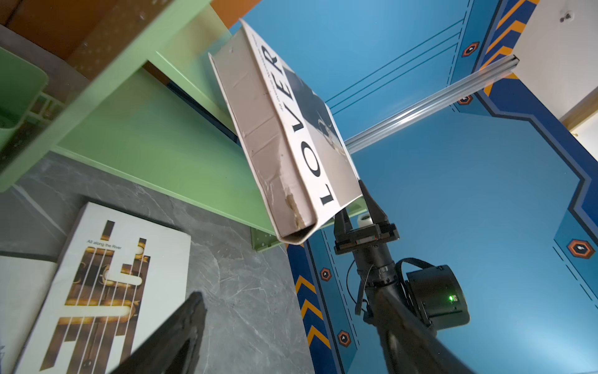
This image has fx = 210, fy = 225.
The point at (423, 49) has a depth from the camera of 0.576 m.
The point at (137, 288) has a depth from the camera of 0.311 m.
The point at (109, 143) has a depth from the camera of 0.253 m.
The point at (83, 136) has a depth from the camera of 0.231 m.
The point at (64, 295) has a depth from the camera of 0.246 m.
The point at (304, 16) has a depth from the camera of 0.427 m.
